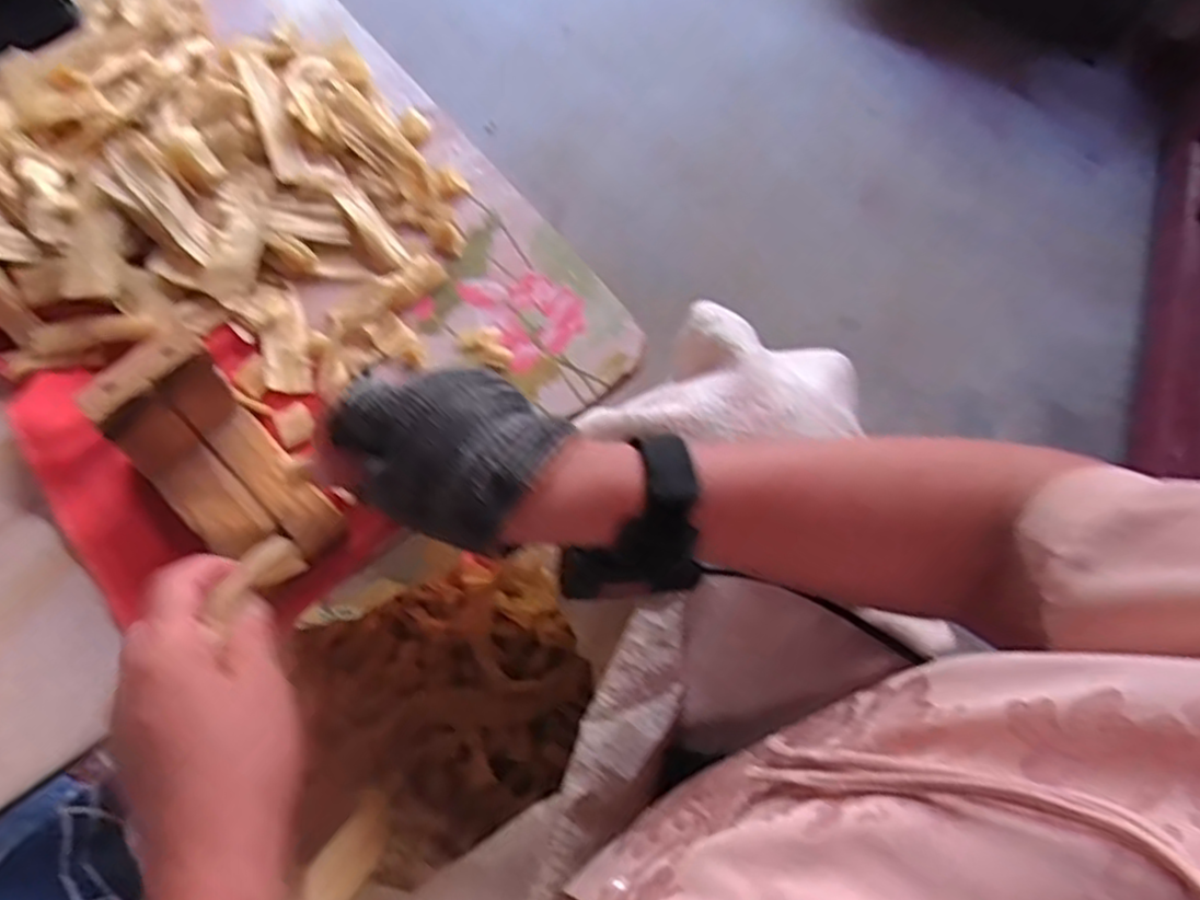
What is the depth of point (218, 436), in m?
0.353
